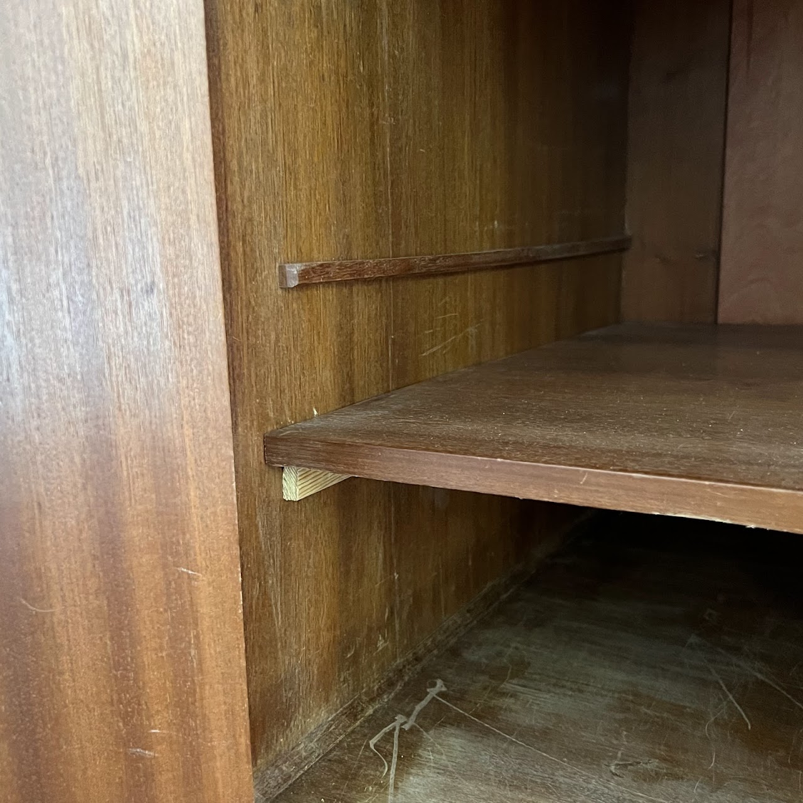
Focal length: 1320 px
**Before I do anything, I need to know how wide the thin wooden batten at pixel (442, 261) is.**
About 1.3 centimeters across.

